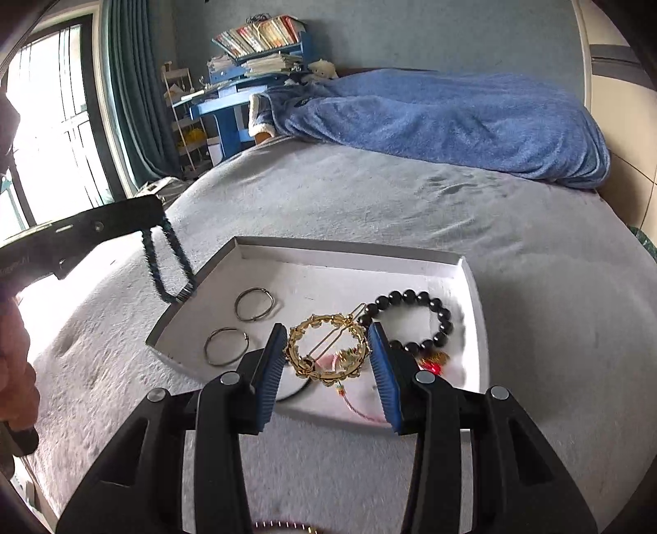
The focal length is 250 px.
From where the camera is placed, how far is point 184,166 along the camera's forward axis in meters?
1.74

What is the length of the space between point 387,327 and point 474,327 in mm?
82

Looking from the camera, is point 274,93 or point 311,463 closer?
point 311,463

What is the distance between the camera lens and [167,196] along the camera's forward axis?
1.26 metres

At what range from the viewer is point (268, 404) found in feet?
0.25

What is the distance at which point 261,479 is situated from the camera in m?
0.13

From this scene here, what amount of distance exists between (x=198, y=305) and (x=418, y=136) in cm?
76.7

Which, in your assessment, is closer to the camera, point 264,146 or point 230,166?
point 230,166

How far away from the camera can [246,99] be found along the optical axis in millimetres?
1121

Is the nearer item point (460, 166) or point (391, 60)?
point (460, 166)

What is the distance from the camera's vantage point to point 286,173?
23.88 inches

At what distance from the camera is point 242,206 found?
1.570ft

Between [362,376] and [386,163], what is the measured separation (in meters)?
0.60

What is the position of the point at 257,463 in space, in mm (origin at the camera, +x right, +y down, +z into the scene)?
(-50, 144, 142)

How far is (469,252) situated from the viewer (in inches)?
12.19

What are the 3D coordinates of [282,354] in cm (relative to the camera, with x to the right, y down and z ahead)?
(-1.9, 3.8, 10.9)

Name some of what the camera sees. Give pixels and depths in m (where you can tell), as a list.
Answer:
- gold wreath hair clip (326, 349): 0.218 m
- red charm (431, 365)
- black bead bracelet (427, 324)
- white shallow tray (352, 256): 0.287 m

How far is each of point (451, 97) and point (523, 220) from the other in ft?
2.05
